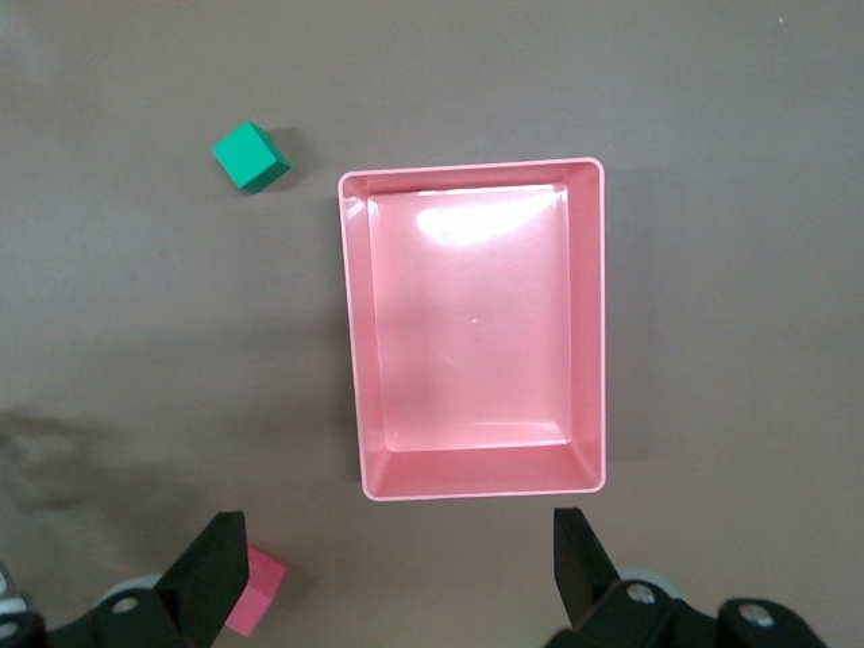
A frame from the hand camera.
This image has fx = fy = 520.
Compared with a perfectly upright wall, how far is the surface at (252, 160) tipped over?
88 degrees
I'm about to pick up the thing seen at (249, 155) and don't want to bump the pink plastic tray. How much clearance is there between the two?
75mm
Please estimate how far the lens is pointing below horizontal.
80 degrees
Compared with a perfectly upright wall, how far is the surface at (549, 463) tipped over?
4 degrees
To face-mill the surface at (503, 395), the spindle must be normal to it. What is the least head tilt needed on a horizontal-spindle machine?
89 degrees
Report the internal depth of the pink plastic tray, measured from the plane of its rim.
96mm
